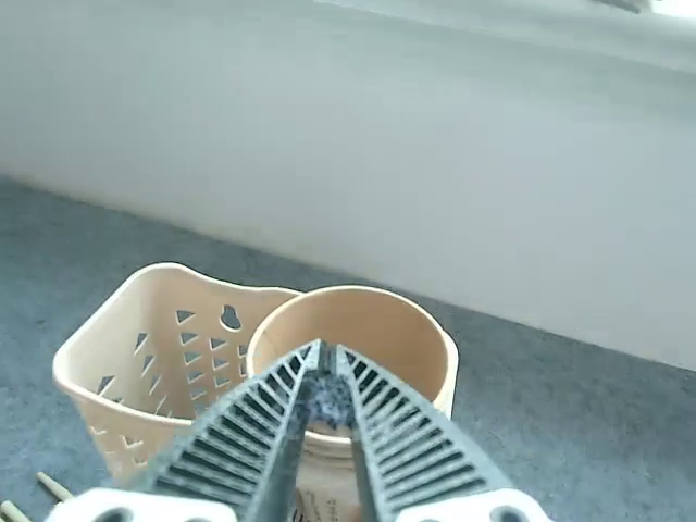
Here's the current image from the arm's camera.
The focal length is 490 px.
Q1. How much more depth does the spot at [88, 420] have than the spot at [388, 460]? Reply in plain English.
A1. The spot at [88, 420] is 102 millimetres farther back.

Q2. Is the spot at [67, 353] farther from the camera than the spot at [75, 119], or is it the other way around? Reply in plain English.
A2. The spot at [75, 119] lies farther out.

Q3. So how far is the spot at [388, 460] from the spot at [75, 119]? Reply in plain English.
A3. 516 millimetres or so.

Q4. I want the one farther from the camera, the spot at [614, 95] or the spot at [179, 260]. Reply in plain English.
A4. The spot at [179, 260], I'd say.

Q5. Has the spot at [387, 69] got more than 500 millimetres of space between it and the camera? Return a boolean.
A5. False

Q6. Could you work out the distance between the spot at [67, 353] and the spot at [88, 420]? Reply in plain English.
A6. My estimate is 27 millimetres.

Q7. I want to know how far the spot at [614, 95] is from the spot at [179, 260]. Reply in plain English.
A7. Straight line: 391 millimetres.

